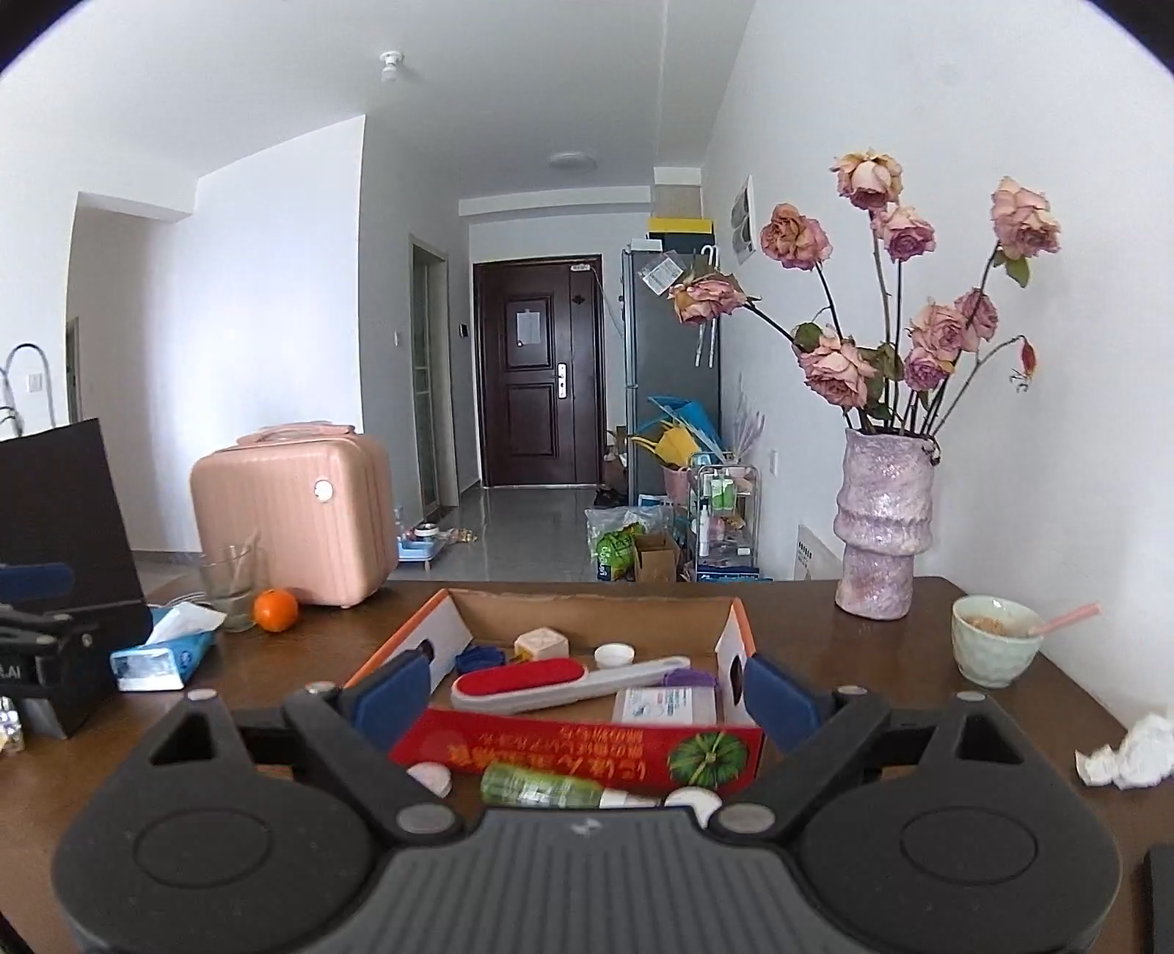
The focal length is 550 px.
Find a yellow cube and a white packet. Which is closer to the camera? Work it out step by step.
Yellow cube: at (541, 644), depth: about 53.5 cm
White packet: at (666, 707), depth: about 40.7 cm
Comparison: 40.7 < 53.5
Closer to the camera: white packet
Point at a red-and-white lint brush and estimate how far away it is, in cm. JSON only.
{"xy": [536, 679], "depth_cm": 47.8}
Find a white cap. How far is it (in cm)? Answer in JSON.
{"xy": [613, 654], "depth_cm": 54.3}
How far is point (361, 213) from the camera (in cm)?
238.2
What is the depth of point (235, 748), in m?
0.063
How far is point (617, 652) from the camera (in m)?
0.546
